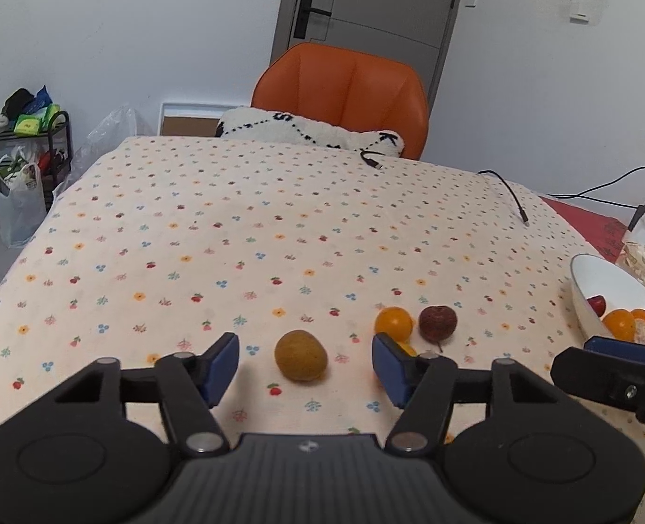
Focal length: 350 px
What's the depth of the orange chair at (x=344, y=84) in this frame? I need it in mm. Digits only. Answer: 883
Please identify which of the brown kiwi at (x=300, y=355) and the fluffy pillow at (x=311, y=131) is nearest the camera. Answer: brown kiwi
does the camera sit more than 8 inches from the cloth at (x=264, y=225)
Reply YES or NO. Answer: YES.
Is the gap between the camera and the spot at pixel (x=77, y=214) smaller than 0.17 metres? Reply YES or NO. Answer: NO.
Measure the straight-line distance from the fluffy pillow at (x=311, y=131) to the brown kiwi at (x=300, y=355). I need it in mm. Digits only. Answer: 756
